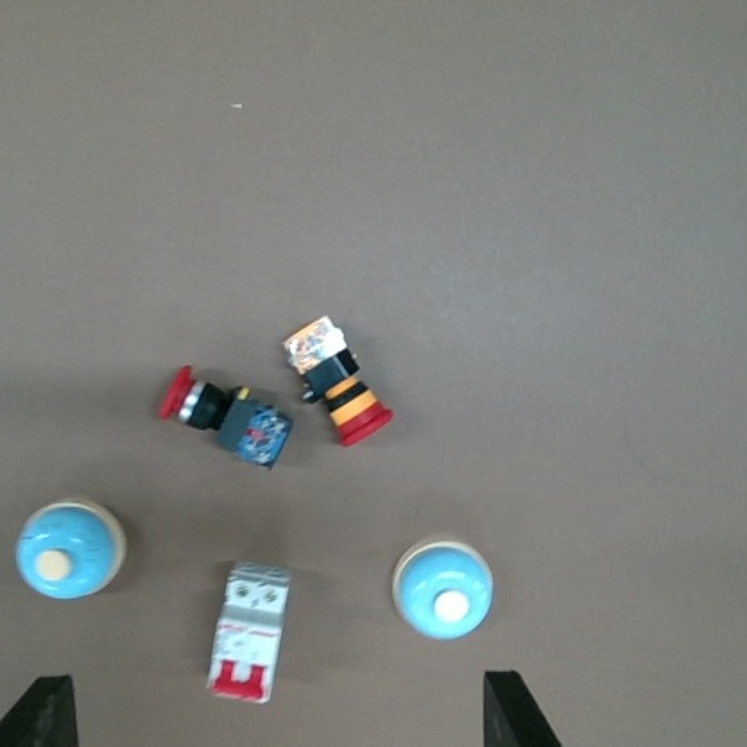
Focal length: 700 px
Q1. How far past the fingertips, in the pointing direction, is the white circuit breaker?
A1. 23.6 cm.

Q2. Left or right of the claw is the white circuit breaker?
A2. Left.

